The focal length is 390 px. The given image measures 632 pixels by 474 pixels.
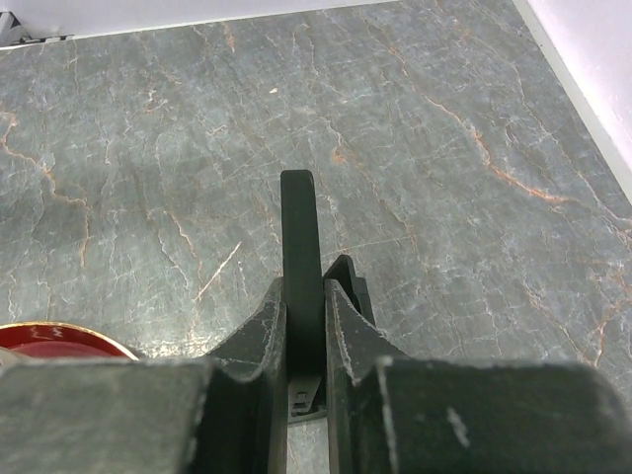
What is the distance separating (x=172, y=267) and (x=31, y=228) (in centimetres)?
16.0

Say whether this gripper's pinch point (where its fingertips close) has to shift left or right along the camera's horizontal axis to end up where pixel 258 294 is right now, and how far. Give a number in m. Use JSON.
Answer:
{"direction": "left", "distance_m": 0.047}

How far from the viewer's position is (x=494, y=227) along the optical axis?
0.355m

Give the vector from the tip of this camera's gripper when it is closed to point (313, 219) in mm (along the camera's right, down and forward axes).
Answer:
(2, -27, -22)

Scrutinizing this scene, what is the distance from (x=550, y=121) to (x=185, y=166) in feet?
1.292

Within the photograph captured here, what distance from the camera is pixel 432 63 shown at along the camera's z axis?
0.462 m

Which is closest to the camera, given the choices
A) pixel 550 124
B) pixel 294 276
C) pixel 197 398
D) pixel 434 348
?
pixel 197 398

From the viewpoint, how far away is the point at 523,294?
324 mm

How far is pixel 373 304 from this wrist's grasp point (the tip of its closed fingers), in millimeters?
190

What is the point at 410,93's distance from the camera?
0.441 m

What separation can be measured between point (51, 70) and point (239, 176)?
0.320 m

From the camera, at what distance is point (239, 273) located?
0.348 m

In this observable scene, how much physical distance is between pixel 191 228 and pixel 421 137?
0.255 m

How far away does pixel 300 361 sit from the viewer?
11.2cm

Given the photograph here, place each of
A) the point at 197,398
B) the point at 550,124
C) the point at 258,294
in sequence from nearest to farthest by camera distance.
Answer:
the point at 197,398, the point at 258,294, the point at 550,124

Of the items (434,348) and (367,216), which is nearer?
(434,348)

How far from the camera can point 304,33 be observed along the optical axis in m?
0.502

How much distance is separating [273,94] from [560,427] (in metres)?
0.464

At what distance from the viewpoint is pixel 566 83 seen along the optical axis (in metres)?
0.436

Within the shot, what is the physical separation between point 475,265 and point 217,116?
318 millimetres

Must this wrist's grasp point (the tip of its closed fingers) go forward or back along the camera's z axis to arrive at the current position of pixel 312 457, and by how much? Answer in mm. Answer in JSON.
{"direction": "forward", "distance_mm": 128}

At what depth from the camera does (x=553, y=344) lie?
0.304 meters

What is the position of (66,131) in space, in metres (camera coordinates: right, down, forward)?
(-0.287, -0.123, 0.443)

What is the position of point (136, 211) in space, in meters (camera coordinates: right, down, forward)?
(-0.178, -0.026, 0.385)

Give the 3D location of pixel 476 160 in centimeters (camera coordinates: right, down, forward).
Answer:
(16.5, -7.9, 39.2)

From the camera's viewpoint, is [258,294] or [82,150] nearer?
[258,294]
